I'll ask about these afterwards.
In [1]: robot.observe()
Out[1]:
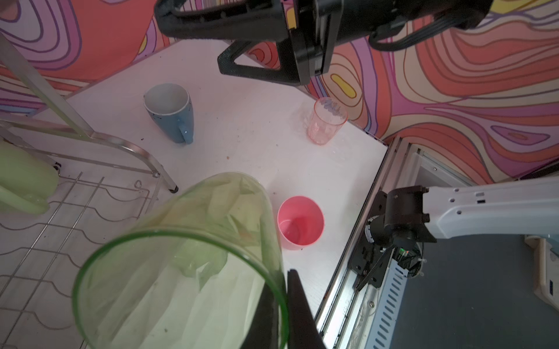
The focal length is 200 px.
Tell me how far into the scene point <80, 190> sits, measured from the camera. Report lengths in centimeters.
Its depth is about 37.6 centimetres.

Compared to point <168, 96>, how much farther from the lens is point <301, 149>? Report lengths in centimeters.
9.6 centimetres behind.

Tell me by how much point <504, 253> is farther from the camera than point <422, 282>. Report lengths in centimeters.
6.2 centimetres, approximately.

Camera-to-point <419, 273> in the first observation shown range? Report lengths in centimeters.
Somewhere near 41.4 centimetres.

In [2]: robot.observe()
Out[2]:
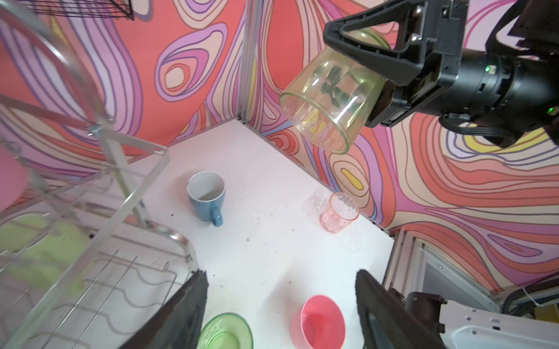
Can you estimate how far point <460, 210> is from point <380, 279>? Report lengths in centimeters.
Somewhere around 27.3 centimetres.

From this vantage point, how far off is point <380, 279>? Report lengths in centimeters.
Maybe 50.6 centimetres.

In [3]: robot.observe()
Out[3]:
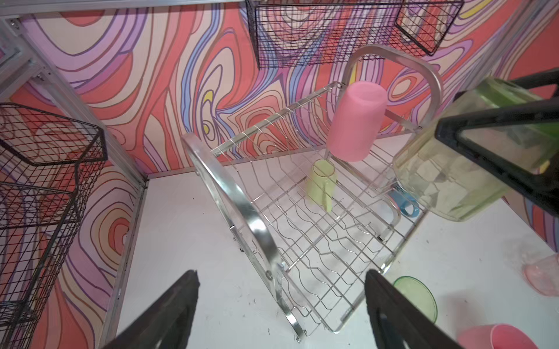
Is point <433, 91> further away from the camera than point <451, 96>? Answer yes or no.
No.

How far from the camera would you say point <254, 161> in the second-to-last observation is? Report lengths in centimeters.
It's about 67.3 centimetres away.

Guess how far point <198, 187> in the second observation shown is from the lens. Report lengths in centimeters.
I'd say 47.0 centimetres.

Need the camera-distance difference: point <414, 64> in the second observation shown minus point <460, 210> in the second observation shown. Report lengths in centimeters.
Approximately -37.3 centimetres.

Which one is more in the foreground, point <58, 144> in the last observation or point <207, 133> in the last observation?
Point <58, 144> in the last observation.

